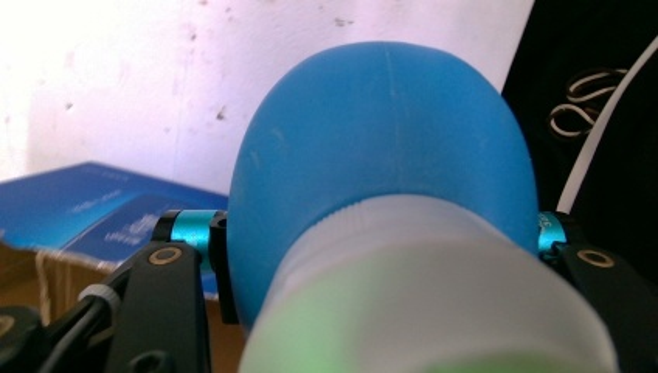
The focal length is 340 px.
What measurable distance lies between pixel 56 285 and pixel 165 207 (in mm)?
98

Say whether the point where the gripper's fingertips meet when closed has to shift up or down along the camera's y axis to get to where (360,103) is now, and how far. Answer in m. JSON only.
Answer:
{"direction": "up", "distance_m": 0.029}

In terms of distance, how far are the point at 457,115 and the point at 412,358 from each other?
63 millimetres

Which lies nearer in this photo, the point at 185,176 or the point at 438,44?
the point at 438,44

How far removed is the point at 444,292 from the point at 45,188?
1.074 feet

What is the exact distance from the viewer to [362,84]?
0.09 meters

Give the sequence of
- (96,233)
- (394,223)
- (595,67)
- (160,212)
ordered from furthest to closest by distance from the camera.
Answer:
(595,67)
(160,212)
(96,233)
(394,223)

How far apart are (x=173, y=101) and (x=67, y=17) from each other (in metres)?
0.12

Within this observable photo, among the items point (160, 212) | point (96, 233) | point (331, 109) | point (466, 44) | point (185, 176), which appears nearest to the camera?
point (331, 109)

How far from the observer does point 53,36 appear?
1.047 ft

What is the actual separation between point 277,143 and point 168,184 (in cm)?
29.7

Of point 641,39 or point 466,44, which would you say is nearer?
point 466,44

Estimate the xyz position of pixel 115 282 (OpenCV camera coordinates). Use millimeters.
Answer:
(-53, 24, 83)

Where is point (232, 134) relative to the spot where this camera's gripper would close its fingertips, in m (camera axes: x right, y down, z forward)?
(-0.107, -0.060, 0.224)

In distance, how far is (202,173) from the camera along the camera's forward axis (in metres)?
0.35

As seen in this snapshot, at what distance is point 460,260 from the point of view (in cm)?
5.7

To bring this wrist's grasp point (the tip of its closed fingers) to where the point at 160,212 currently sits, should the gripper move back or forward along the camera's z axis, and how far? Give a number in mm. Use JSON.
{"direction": "forward", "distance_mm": 168}

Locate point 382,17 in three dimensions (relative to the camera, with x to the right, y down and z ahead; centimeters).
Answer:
(4.8, -15.2, 30.2)

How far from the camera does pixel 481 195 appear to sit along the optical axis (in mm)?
82

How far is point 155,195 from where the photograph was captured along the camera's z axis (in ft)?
1.02

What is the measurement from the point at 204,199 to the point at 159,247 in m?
0.25

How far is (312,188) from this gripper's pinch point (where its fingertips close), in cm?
3.4

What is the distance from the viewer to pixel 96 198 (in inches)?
10.83

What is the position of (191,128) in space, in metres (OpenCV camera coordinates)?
(-0.138, -0.059, 0.337)

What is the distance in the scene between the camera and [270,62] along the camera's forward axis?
31.7cm

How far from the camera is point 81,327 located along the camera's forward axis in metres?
0.07

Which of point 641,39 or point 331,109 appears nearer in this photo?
point 331,109
